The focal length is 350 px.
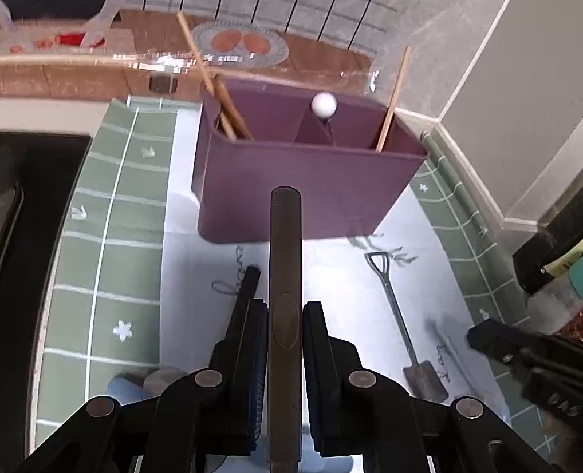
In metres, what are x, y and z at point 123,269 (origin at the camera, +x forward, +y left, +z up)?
(0.243, 0.126, -0.026)

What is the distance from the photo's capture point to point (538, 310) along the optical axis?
34.7 cm

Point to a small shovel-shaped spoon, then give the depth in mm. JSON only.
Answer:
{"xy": [402, 322], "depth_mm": 300}

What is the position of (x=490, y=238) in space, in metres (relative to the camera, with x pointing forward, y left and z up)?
(0.374, -0.238, -0.005)

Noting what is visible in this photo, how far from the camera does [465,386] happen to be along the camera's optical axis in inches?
10.80

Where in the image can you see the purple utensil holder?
(300,182)

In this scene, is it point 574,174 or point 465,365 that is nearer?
point 465,365

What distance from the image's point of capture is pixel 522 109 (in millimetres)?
340

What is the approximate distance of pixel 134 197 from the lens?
289mm

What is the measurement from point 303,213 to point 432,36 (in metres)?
0.31

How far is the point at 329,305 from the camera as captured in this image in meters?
0.29

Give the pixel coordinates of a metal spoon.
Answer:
[286, 289]

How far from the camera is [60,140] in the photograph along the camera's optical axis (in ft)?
0.97

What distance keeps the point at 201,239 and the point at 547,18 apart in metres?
0.47

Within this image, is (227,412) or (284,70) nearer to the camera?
(227,412)

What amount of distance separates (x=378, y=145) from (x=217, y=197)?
172 mm

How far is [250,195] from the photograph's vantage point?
0.25 m

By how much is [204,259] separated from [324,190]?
11.0 centimetres

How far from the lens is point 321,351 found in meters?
0.09

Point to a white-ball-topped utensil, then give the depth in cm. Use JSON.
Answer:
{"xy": [324, 104], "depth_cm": 27.9}

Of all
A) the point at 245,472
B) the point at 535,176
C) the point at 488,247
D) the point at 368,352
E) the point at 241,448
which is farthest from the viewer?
the point at 488,247

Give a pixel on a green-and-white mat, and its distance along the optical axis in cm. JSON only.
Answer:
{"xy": [109, 231], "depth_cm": 25.6}
